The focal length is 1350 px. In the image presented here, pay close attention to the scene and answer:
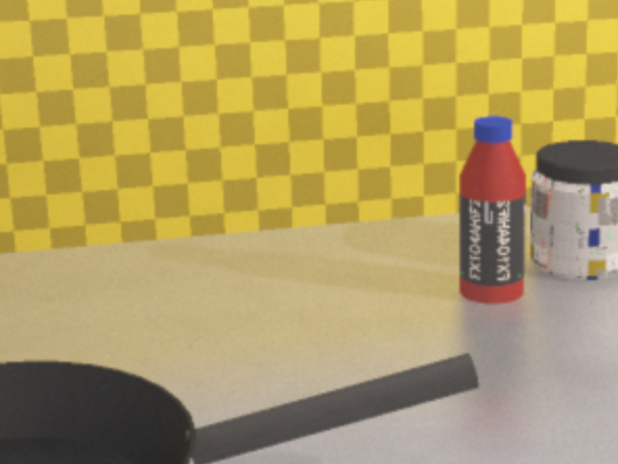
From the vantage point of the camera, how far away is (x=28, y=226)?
4.778ft

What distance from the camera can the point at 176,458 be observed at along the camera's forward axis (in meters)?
0.79

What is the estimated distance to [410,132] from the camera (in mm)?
1491

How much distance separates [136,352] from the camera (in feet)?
3.29

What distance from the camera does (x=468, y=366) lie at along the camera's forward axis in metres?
0.79

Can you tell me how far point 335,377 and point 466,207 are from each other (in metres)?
0.18

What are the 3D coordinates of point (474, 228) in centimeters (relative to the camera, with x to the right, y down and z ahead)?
(12.8, -0.2, 104.6)

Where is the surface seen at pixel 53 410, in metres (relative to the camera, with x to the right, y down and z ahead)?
(-0.164, 0.114, 0.878)

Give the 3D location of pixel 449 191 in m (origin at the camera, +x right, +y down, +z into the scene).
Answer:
(0.159, -0.046, 1.522)

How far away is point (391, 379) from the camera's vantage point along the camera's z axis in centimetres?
79.5

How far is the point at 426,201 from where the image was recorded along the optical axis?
152.2 centimetres

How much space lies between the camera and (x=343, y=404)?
0.79 metres

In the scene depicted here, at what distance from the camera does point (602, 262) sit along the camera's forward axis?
108.9 cm
